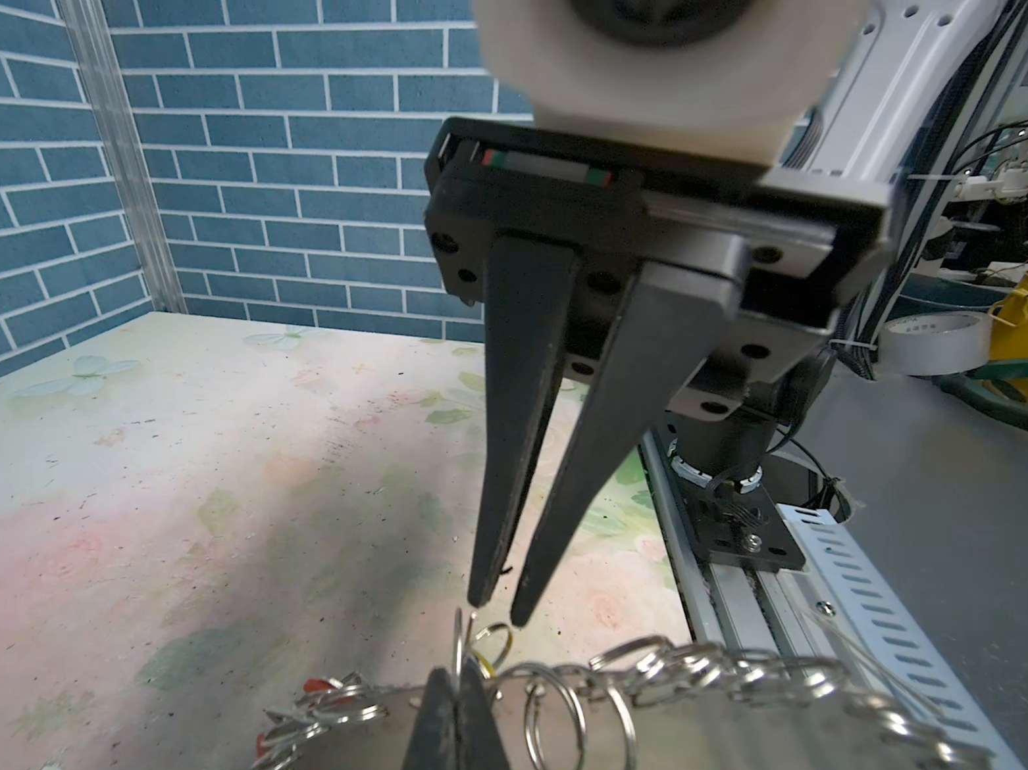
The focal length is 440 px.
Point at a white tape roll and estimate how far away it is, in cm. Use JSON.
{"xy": [925, 342], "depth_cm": 52.7}
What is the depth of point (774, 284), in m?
0.089
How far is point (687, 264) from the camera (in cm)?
7.7
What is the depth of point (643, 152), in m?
0.083
